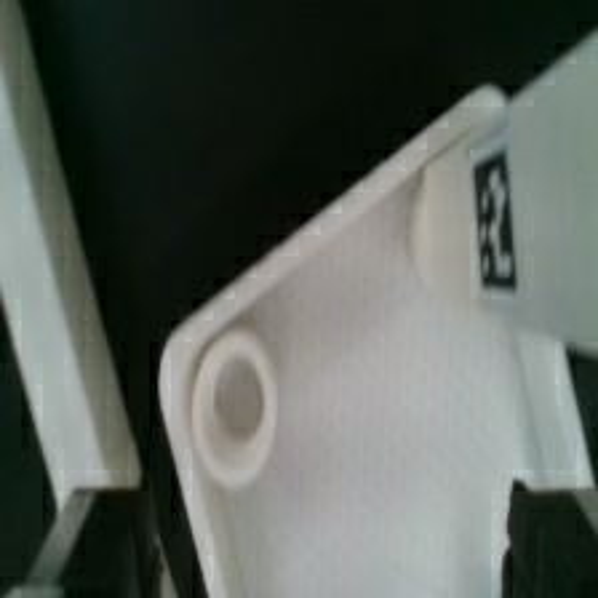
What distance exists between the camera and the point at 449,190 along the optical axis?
0.14 meters

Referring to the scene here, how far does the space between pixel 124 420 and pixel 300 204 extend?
0.10 m

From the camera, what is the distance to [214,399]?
0.19m

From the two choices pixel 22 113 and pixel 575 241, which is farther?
pixel 22 113

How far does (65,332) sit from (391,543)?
15.0 cm

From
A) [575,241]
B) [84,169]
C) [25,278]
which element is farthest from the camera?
[84,169]

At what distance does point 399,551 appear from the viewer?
0.648 ft

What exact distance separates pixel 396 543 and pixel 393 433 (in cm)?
2.9

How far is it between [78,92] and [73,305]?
0.190ft

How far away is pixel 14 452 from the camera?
19.3 cm

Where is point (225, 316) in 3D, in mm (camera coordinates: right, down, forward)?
(-31, 5, 168)

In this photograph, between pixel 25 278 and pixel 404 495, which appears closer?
pixel 25 278

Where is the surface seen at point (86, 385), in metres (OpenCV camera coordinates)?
(-0.087, 0.021, 0.170)

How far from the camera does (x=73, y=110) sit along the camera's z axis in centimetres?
19.3

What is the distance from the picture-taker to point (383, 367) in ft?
0.64

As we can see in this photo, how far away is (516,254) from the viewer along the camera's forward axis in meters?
0.10

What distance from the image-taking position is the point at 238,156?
195 millimetres

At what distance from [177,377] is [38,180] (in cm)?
7.4

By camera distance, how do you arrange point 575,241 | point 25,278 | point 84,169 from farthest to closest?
point 84,169, point 25,278, point 575,241

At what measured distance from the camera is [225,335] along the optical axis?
17.0 centimetres

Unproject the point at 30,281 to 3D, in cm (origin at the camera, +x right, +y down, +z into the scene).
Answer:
(-10.7, -0.3, 16.5)

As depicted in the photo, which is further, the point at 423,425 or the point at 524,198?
the point at 423,425

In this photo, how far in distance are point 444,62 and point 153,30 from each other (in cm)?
13.4
